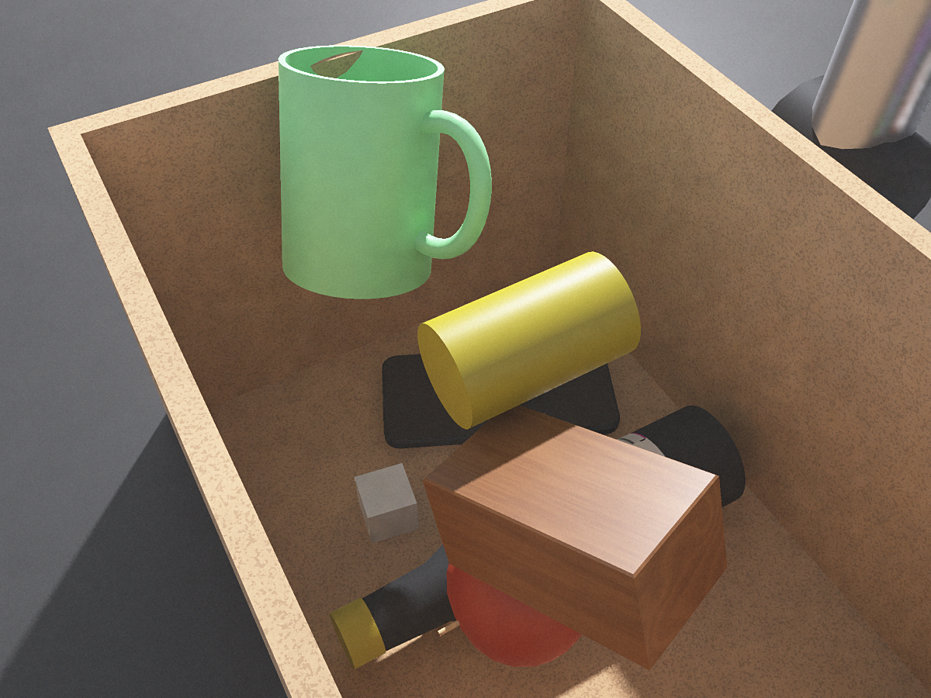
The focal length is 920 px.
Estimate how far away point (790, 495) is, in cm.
51.7
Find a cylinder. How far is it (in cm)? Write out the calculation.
Pixel: (529, 338)
Edge pixels: (430, 382), (632, 295)
Apparent size = sqrt((632 - 430)^2 + (382 - 295)^2) = 220 px
Physical size ≈ 9.3 cm
Depth = focal length * physical size / apparent size = 920 * 9.3 / 220 = 38.9 cm
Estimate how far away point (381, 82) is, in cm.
40.6
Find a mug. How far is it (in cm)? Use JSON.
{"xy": [368, 172], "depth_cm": 42.4}
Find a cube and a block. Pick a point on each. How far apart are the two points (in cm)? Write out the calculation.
Cube: at (387, 502), depth ≈ 51.4 cm
Block: at (582, 528), depth ≈ 33.0 cm
Difference in the image plane ≈ 8.8 cm
Depth difference = 51.4 - 33.0 = 18.4 cm
Distance = sqrt(difference in the image plane^2 + depth difference^2) = sqrt(8.8^2 + 18.4^2) = 20.4 cm
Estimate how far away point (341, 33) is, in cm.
89.1
